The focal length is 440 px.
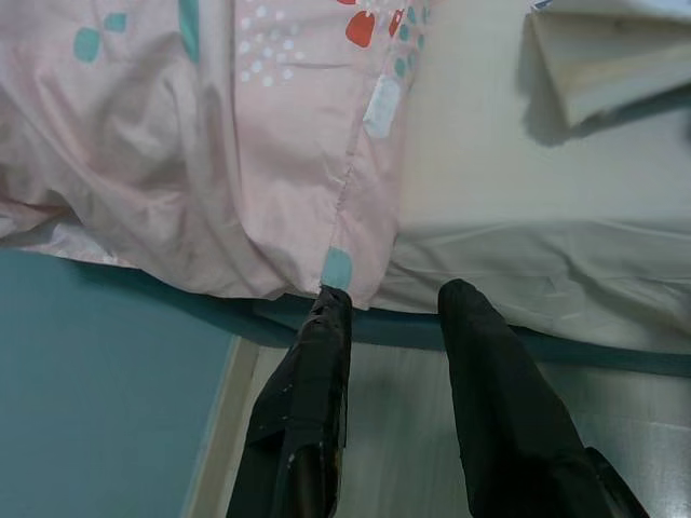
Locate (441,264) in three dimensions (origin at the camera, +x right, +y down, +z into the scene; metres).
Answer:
(0.074, 0.005, 0.348)

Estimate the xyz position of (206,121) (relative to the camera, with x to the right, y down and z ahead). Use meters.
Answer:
(-0.087, -0.085, 0.271)

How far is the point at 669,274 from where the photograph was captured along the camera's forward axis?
0.287 m

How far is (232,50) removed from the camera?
0.262m

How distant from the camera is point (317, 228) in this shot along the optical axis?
11.38 inches

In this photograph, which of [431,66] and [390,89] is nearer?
[390,89]

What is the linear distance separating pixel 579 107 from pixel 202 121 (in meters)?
0.246

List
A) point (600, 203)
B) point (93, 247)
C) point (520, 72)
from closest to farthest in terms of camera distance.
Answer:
point (600, 203), point (520, 72), point (93, 247)

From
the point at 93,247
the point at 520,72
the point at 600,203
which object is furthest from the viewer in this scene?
the point at 93,247

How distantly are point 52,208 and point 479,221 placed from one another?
0.328m

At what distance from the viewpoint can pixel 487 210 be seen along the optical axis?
0.303m

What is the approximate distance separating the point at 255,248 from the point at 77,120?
0.142m

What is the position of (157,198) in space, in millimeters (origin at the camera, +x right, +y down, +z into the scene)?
(-143, -46, 331)

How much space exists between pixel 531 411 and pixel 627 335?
354mm

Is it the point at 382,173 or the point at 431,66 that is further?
the point at 431,66

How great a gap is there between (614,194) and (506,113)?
0.096 m

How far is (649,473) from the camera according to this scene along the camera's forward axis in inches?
21.78

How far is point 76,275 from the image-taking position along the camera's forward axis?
1.645 ft

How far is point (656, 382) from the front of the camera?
585 millimetres

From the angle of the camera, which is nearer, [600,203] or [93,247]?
[600,203]

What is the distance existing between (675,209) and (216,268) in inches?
12.98

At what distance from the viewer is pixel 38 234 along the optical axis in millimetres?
356

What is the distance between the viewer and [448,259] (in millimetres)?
341
